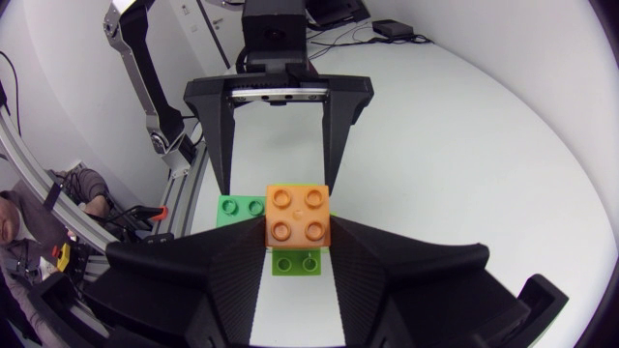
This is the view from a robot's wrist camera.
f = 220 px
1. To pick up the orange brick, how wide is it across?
3.3cm.
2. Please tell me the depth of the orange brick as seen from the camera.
10.9cm.
